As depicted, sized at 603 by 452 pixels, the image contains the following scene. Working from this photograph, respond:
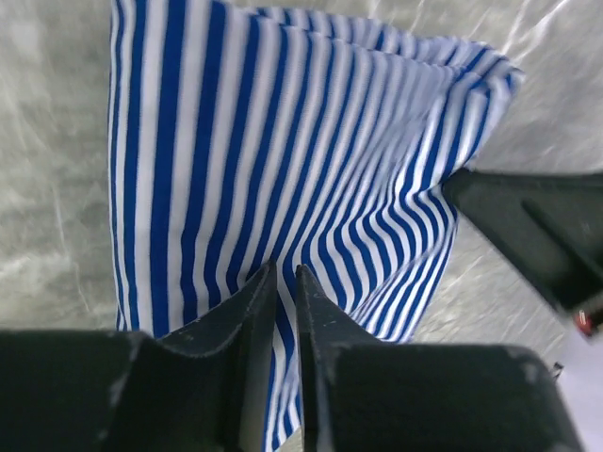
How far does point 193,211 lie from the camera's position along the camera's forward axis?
12.6 centimetres

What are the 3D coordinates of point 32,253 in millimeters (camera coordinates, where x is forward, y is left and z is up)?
(129, 95, -9)

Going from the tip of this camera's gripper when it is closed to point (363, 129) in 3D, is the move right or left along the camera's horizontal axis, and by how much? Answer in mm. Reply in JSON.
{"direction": "right", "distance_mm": 33}

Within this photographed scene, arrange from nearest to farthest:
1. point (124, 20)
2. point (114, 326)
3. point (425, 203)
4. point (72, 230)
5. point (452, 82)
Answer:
point (124, 20) < point (72, 230) < point (114, 326) < point (452, 82) < point (425, 203)

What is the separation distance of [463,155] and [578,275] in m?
0.076

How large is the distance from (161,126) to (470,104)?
0.148m

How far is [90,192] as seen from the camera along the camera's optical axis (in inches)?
5.18

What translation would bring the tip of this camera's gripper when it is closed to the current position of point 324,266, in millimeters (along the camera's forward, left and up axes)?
(28, -18, -1)

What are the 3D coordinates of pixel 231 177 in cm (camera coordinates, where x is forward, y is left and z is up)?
(13.0, 2.4, 1.8)

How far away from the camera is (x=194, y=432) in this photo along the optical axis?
0.055 m

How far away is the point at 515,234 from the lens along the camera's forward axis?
0.174 m

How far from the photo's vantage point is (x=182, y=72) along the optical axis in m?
0.108

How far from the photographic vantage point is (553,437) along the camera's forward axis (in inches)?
1.14

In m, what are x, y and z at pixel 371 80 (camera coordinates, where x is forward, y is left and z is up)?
(0.151, -0.029, 0.061)

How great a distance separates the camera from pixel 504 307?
0.377 meters

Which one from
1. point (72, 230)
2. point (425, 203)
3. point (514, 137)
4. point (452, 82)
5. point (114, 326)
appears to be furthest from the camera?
point (514, 137)

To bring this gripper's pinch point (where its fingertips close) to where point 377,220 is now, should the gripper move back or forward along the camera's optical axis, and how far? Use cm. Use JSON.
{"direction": "forward", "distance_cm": 4.1}

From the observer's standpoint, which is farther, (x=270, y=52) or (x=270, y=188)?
(x=270, y=188)

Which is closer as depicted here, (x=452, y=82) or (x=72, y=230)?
(x=72, y=230)

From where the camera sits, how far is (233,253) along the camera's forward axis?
142 millimetres

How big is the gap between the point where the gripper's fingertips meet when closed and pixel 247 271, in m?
0.015

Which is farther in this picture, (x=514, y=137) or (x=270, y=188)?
(x=514, y=137)

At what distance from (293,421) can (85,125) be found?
0.168 metres

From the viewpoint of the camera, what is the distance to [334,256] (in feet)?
0.588

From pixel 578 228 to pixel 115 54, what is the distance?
0.194 metres

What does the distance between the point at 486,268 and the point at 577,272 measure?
0.162 metres

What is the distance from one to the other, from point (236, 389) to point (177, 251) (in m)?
0.068
